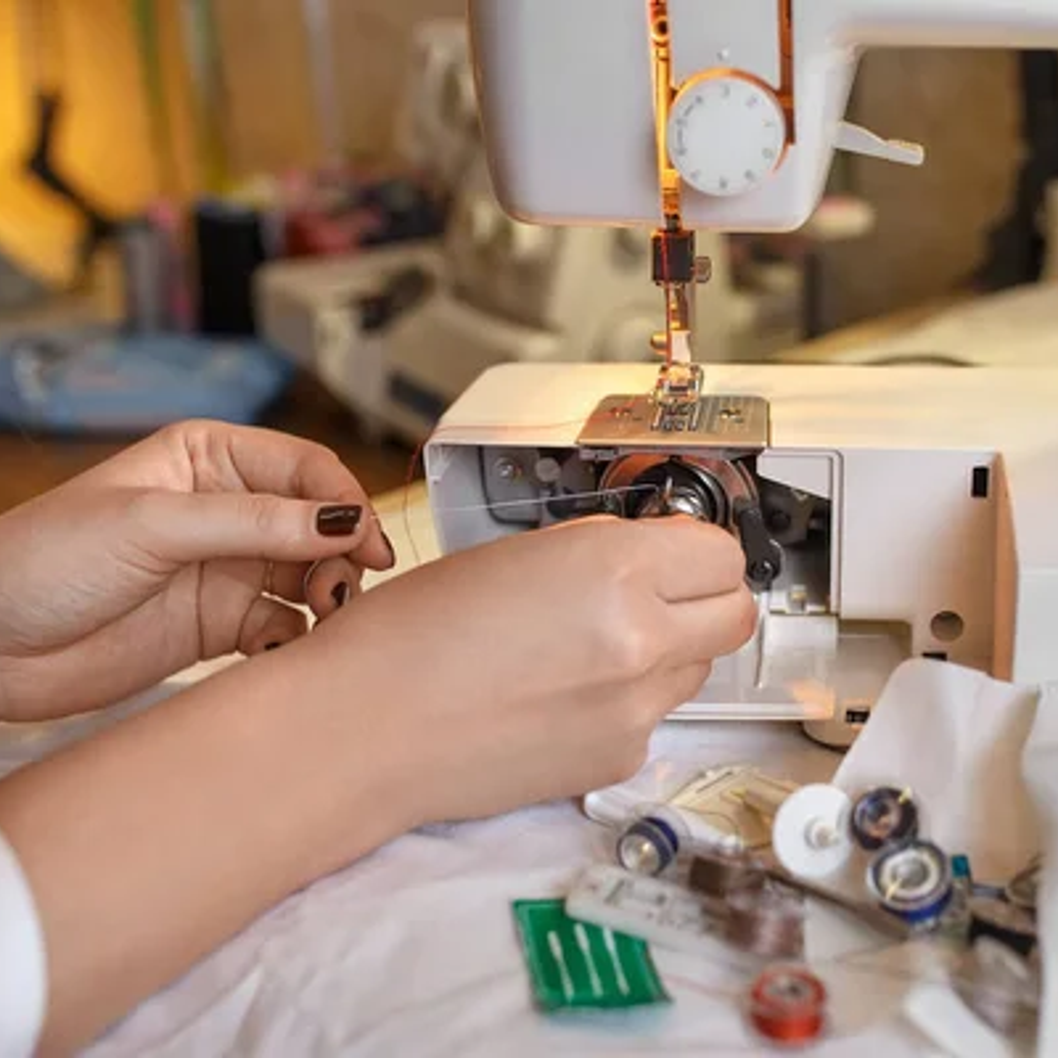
**Question:** How far should the jaws open to grab the machine tension dial located at (726, 133)?
**Answer:** ~3.4 cm

**Question:** Give your best guess for how wide the white sewing machine located at (493, 281) is.
**Answer:** ~36.8 cm

**Question:** Which one is closer to the lens, the white sewing machine located at (493, 281) or the machine tension dial located at (726, 133), in this image?
**Answer:** the machine tension dial

**Question:** please estimate depth for the green packet of needles located at (583, 961)
**Answer:** ~55.1 cm

